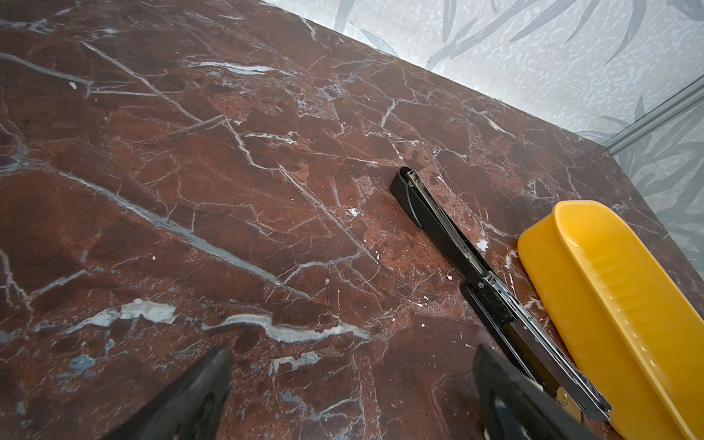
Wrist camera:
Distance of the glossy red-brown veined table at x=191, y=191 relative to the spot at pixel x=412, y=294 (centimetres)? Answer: about 22.3 centimetres
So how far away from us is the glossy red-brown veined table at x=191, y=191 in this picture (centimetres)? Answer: about 21.6 centimetres
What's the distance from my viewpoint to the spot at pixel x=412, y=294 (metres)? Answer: about 0.244 metres
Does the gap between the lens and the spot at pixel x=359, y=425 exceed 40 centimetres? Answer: no
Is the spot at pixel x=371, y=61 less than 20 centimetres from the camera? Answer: no
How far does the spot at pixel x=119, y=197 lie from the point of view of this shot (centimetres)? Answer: about 19.4 centimetres
